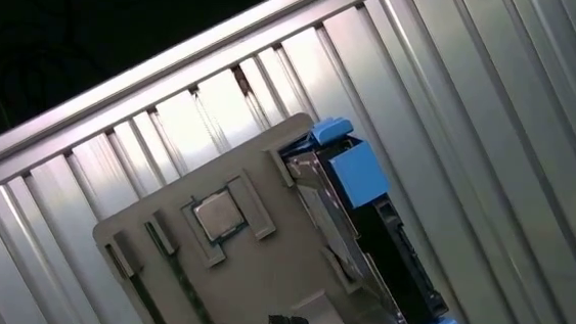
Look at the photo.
**Please report the distance between the lens and the grey plastic holder plate at (251, 270).
(A) 0.22 meters (B) 0.14 meters (C) 0.34 meters (D) 0.53 meters**
C

**Please report the distance between the lens and the small square silver processor chip at (218, 215).
(A) 0.61 meters (B) 0.18 meters (C) 0.33 meters (D) 1.11 meters**
C

**What does the small square silver processor chip at (218, 215) measure across?
(A) 0.03 meters (B) 0.01 meters (C) 0.07 meters (D) 0.15 meters**
A

